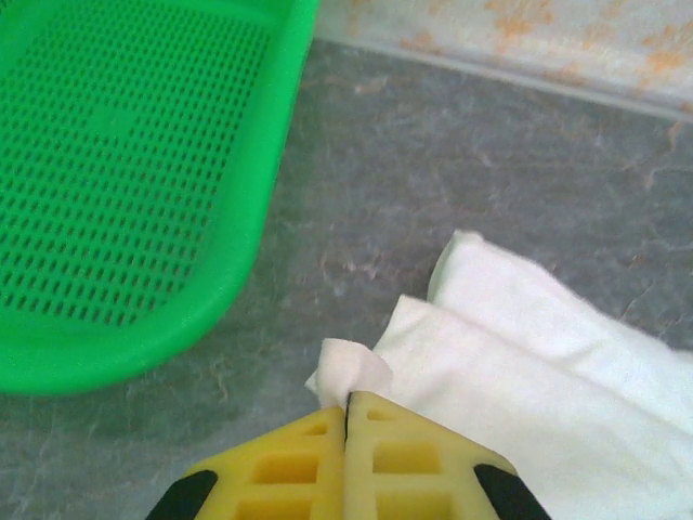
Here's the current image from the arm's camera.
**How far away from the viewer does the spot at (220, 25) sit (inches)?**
13.9 in from the camera.

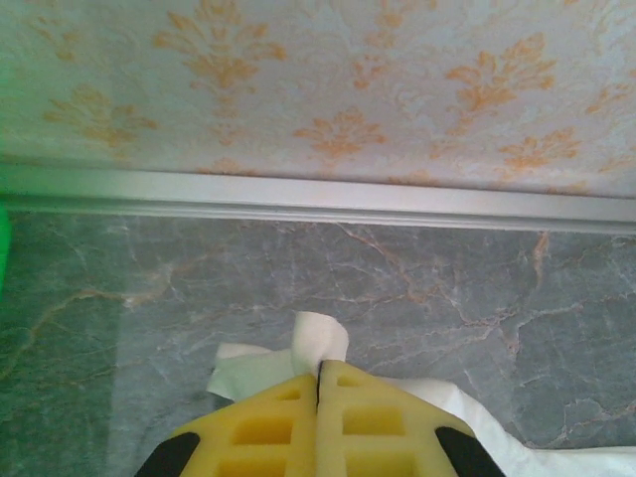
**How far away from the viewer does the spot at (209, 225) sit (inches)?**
9.8 in from the camera.

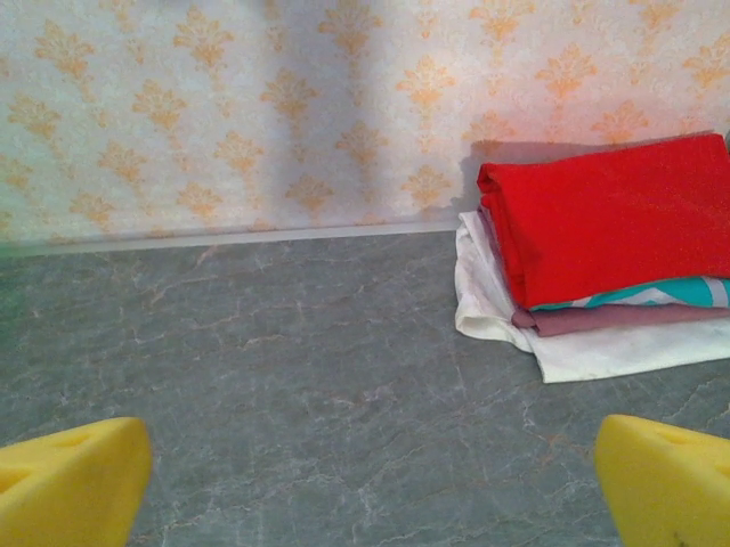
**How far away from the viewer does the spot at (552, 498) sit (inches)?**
12.4 in from the camera.

